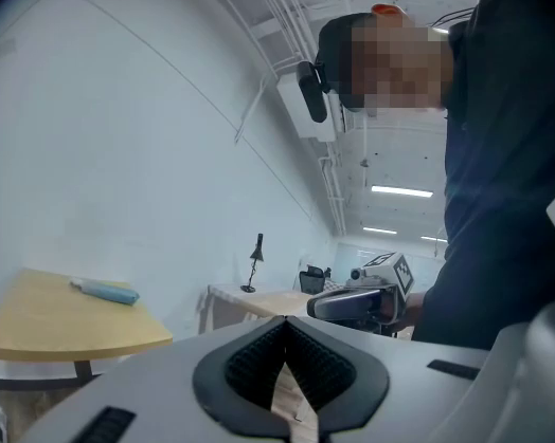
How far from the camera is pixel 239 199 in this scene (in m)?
1.519

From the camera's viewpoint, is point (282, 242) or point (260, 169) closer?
point (260, 169)

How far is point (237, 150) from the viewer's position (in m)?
1.422

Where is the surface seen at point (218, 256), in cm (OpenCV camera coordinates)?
(-52.7, 30.7, 136.2)

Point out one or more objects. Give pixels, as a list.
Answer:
- yellow table [59,329]
- folded umbrella [105,293]

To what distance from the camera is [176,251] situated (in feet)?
3.368

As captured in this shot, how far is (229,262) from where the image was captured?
4.835ft

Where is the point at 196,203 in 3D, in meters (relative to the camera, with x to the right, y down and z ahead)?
(-0.612, -0.142, 1.146)

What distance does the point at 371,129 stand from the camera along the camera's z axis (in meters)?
2.044

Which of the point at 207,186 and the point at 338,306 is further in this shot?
the point at 207,186

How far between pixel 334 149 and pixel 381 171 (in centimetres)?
126.6

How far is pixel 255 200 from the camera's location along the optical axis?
1.715 metres

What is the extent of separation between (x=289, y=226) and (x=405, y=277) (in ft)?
7.300

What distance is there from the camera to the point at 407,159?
2.208m

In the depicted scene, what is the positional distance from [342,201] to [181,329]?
3737 millimetres

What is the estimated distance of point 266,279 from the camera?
2047 millimetres

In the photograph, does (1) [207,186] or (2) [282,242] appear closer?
(1) [207,186]

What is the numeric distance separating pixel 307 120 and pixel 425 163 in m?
2.220
